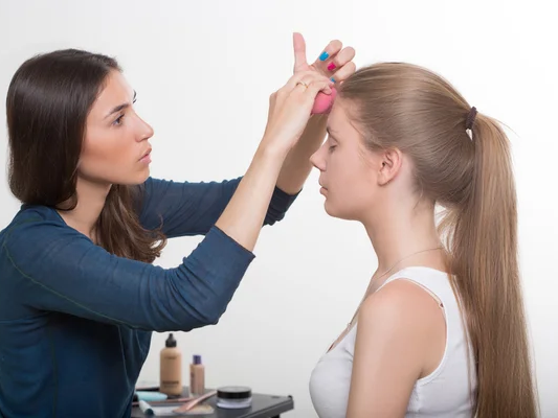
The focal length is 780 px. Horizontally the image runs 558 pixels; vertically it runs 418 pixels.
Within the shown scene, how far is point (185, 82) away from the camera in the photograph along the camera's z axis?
3051 millimetres

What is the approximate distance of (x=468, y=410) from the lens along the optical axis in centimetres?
127

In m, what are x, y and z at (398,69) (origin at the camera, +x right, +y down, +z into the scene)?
(0.20, -0.24, 1.33)

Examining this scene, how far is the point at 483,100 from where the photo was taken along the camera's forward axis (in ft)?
9.51

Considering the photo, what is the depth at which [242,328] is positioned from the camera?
9.89 ft

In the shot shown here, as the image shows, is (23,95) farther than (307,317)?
No

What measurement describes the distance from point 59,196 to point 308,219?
5.39 ft

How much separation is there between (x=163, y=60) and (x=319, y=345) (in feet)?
4.14

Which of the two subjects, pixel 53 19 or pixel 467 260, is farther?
pixel 53 19

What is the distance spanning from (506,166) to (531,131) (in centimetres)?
167

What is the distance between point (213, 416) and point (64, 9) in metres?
1.81

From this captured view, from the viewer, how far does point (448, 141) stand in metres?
1.31

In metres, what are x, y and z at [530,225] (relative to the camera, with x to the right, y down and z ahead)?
(0.92, 0.06, 2.89)

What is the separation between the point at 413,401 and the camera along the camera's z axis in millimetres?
1189

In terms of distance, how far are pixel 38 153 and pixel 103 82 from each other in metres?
0.17

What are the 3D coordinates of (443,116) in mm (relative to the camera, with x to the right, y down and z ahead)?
(273, -154, 1310)

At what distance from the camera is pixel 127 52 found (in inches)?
121

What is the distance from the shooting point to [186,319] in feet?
3.92

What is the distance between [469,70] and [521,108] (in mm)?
234

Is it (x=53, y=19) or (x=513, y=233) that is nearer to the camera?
(x=513, y=233)

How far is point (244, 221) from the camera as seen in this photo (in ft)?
3.94
